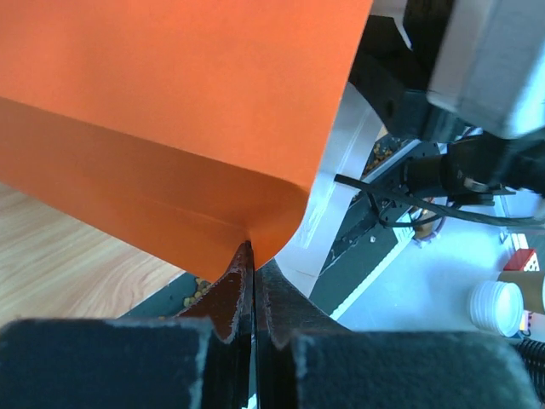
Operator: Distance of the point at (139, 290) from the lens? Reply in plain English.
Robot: The range from the camera to the point at (139, 290) is 32.1 centimeters.
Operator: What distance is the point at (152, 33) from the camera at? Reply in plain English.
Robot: The distance from the camera to the point at (152, 33) comes out to 10.3 centimeters.
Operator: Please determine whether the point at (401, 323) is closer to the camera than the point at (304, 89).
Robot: Nope
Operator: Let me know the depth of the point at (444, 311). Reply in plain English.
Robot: Seen from the camera, the point at (444, 311) lies at a depth of 63.6 centimeters.
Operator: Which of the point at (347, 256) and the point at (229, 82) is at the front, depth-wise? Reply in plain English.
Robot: Measured from the camera, the closer of the point at (347, 256) and the point at (229, 82) is the point at (229, 82).
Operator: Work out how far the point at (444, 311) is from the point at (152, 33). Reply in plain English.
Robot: The straight-line distance between the point at (444, 311) and the point at (152, 33) is 66.7 centimeters.
